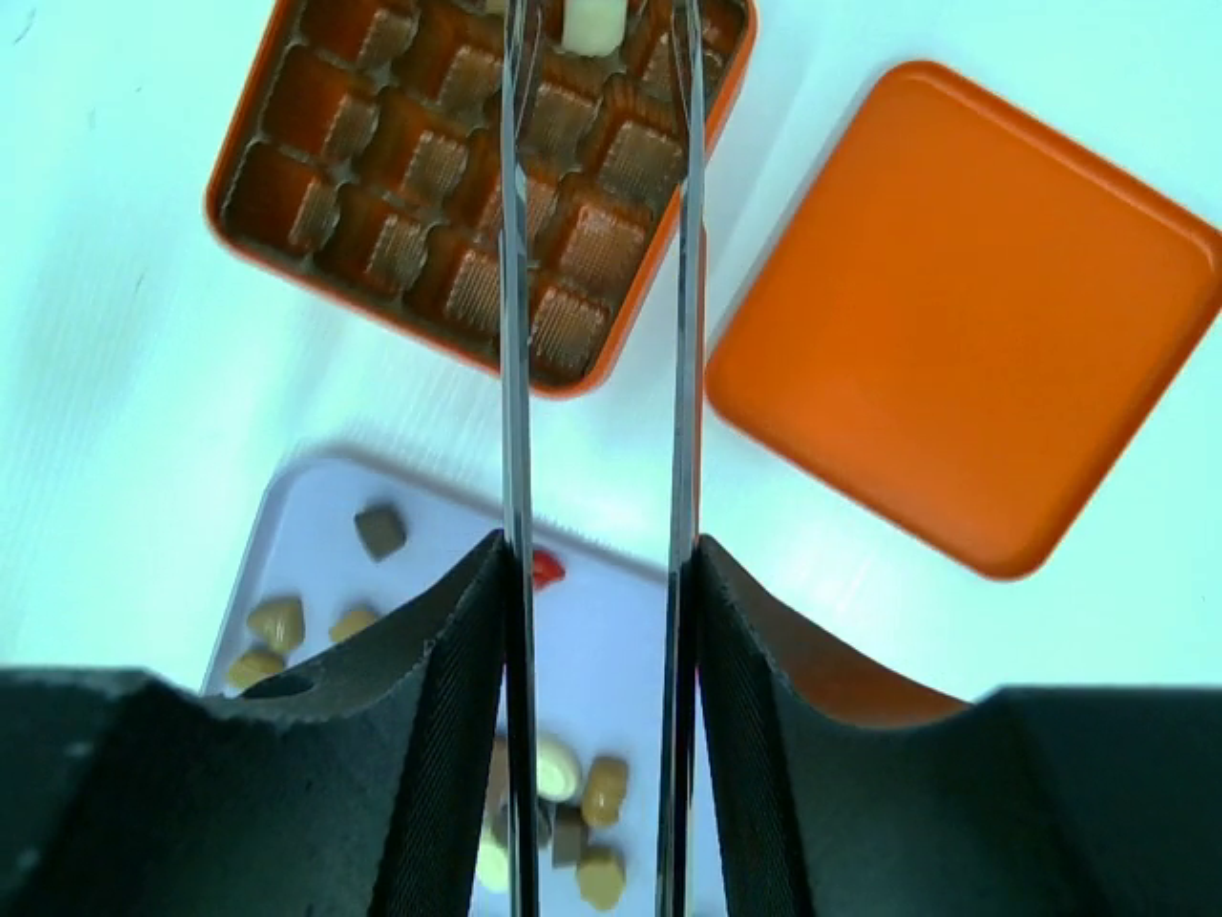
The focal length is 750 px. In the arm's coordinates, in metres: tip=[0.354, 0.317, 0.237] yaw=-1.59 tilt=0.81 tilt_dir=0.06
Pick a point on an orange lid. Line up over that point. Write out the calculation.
Orange lid: at (978, 304)
Going straight down, the gripper lands at: (642, 465)
Gap right in the picture ~ 0.157 m
Gap up in the picture ~ 0.078 m
Picture right, in the arm's axes = (cos(yaw), sin(yaw)) = (cos(-1.59), sin(-1.59)) = (-0.019, -1.000)
Picture up, in the arm's axes = (-sin(yaw), cos(yaw)) = (1.000, -0.019)
Move = gap right * picture right + gap up * picture up = 0.157 * (-0.019, -1.000) + 0.078 * (1.000, -0.019) = (0.075, -0.158) m
New position = tip + move = (0.354, 0.317) + (0.075, -0.158) = (0.429, 0.159) m
Distance to move = sqrt(0.075**2 + (-0.158)**2) = 0.175 m
Lined up to begin with (within 0.02 m)? 0.175 >= 0.02, so no
